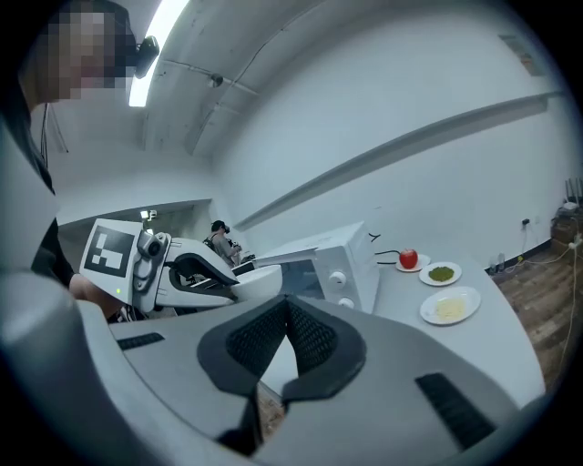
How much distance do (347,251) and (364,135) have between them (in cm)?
123.1

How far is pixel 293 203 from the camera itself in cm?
175.2

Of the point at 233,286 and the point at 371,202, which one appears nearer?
the point at 233,286

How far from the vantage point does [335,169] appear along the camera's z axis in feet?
4.15

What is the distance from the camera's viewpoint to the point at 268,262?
0.53 meters

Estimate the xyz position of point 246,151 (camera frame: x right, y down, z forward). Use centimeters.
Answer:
(-65.8, -118.5, 187.0)

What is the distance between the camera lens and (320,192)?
1.51 m

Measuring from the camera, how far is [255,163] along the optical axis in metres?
1.81

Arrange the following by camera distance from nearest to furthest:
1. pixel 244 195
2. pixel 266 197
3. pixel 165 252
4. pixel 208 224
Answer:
pixel 165 252 < pixel 266 197 < pixel 244 195 < pixel 208 224

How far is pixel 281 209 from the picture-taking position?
1.90 m

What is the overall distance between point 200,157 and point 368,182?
120.94 inches

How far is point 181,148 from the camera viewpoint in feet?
6.84

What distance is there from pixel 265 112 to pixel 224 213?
73.28 inches

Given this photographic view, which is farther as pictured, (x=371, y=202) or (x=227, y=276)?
(x=371, y=202)

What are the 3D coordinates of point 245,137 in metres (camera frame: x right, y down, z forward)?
(-0.678, -1.404, 1.821)

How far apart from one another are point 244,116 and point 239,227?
191.7 centimetres

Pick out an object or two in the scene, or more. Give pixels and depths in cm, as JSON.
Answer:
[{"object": "microwave", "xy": [346, 258], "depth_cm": 29.3}, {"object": "bowl", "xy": [259, 282], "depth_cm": 17.1}]

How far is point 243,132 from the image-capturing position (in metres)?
1.82
